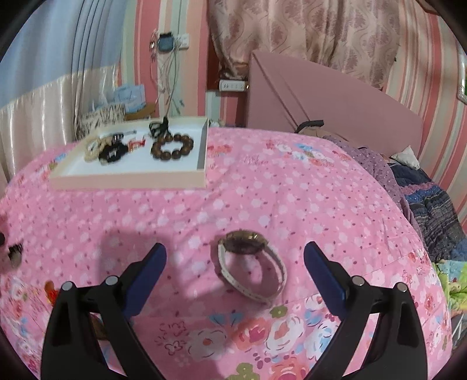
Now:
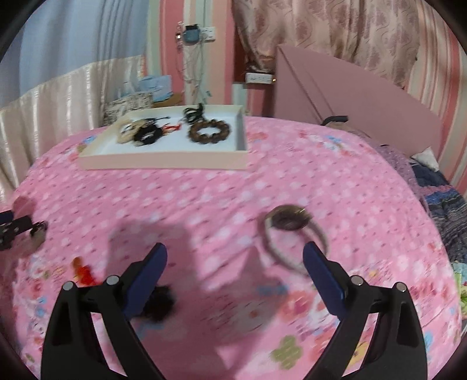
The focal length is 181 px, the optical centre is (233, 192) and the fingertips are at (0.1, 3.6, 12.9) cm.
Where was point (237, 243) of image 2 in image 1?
[190, 270]
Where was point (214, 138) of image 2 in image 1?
[176, 155]
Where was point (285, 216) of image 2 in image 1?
[238, 242]
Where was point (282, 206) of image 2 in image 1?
[235, 232]
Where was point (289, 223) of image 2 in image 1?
[244, 248]
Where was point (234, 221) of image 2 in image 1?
[188, 246]
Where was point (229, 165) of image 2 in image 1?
[188, 184]
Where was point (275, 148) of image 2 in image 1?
[239, 162]
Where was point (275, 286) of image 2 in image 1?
[230, 313]
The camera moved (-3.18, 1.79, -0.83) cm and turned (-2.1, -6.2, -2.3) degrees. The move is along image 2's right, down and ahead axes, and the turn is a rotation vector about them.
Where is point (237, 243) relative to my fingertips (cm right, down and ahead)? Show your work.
In image 1: (190, 270)
Lens distortion: too large to triangulate
Estimated depth ~ 18.3 cm
Right of the camera ~ 0.3 cm
Down from the camera ~ 5.4 cm
Offset = (right, down, depth) - fingertips = (0.3, 5.4, 18.3) - (0.1, 3.6, 12.9) = (0.2, 1.8, 5.4) cm
Between the fingers? no
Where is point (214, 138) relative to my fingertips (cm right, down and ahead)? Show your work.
In image 1: (176, 155)
Lens distortion: too large to triangulate
Estimated depth ~ 32.9 cm
Right of the camera ~ -3.7 cm
Down from the camera ~ -10.1 cm
Offset = (right, down, depth) - fingertips = (-3.7, -10.1, 32.9) - (0.1, 3.6, 12.9) = (-3.8, -13.7, 20.0) cm
Between the fingers? no
